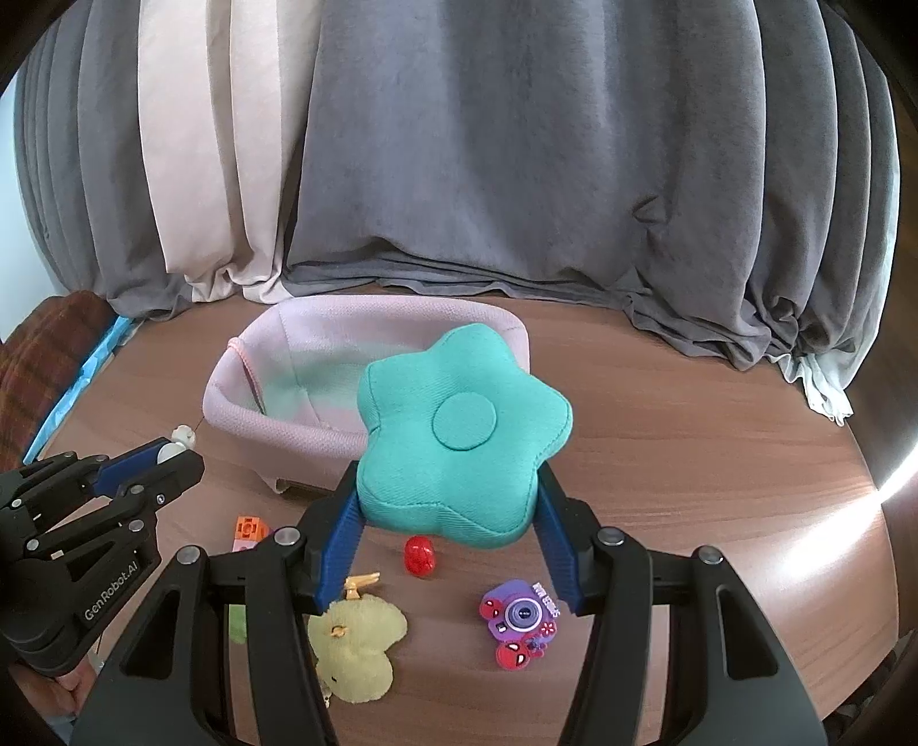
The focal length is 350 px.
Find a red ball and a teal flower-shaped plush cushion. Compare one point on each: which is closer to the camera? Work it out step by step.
Red ball: pixel (419, 547), depth ≈ 21.8 cm
Teal flower-shaped plush cushion: pixel (463, 428), depth ≈ 10.9 cm
Depths: 10.9 < 21.8
Closer: teal flower-shaped plush cushion
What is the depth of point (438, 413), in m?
0.11
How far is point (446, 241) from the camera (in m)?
0.47
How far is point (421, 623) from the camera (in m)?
0.20
